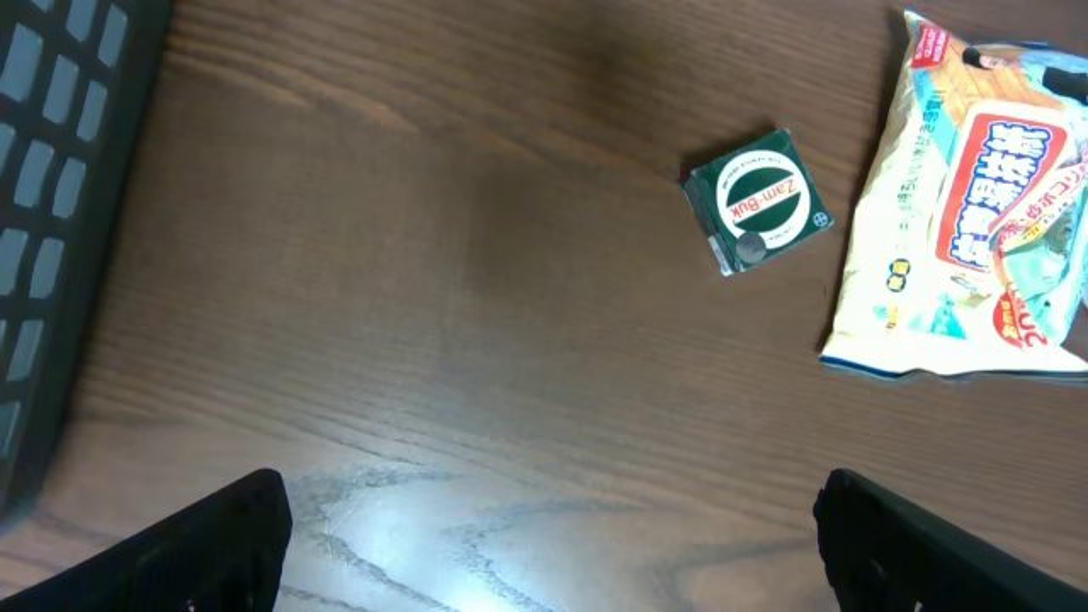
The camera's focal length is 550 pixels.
Q1. In centimetres, what is the displacement from the camera's optical center to the dark green packet? Use the axes x right, y down, z forward.
A1. (11.2, -6.1, 30.2)

